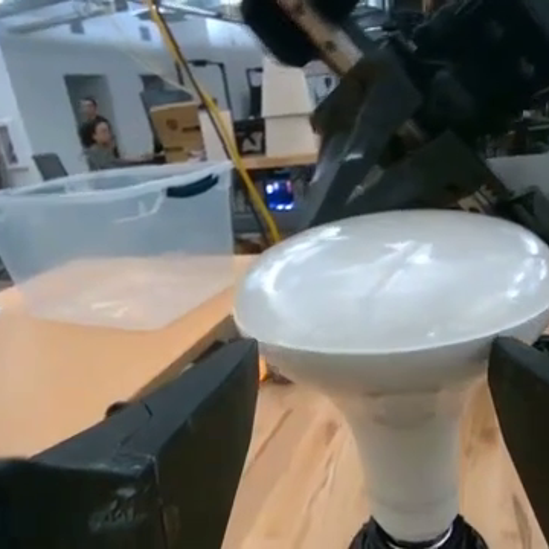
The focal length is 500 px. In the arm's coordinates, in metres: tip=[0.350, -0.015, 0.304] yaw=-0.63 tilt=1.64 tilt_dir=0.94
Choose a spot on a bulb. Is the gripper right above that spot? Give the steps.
Bulb: pixel (380, 298)
Where the gripper would land: (377, 365)
Gap right in the picture ≈ 0.003 m
Gap up in the picture ≈ 0.018 m
Picture right, in the arm's axes = (cos(yaw), sin(yaw)) = (cos(-0.63), sin(-0.63)) = (0.808, -0.589)
Picture up, in the arm's axes = (-sin(yaw), cos(yaw)) = (0.589, 0.808)
Move = gap right · picture right + gap up · picture up = 0.003 · (0.808, -0.589) + 0.018 · (0.589, 0.808) = (0.013, 0.013) m
New position = tip + move = (0.350, -0.015) + (0.013, 0.013) = (0.363, -0.002) m
Distance to move = √(0.013² + 0.013²) = 0.018 m
Lined up (within 0.02 m)? 0.018 < 0.02, so yes
